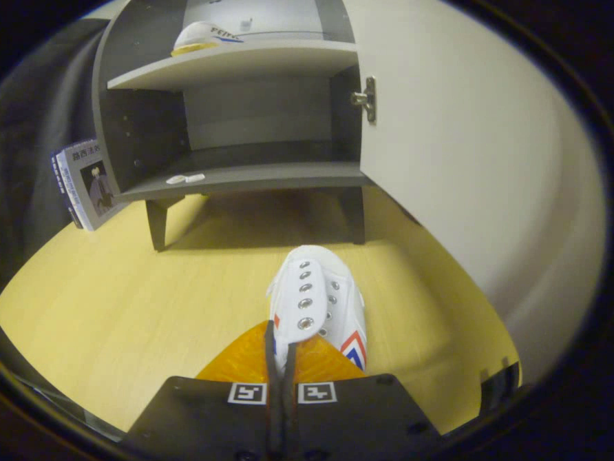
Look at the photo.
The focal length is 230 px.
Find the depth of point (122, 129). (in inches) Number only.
8.3
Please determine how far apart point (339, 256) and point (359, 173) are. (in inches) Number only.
5.5
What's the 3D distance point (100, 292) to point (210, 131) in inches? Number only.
17.6
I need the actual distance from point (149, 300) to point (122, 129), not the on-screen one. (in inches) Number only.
11.1
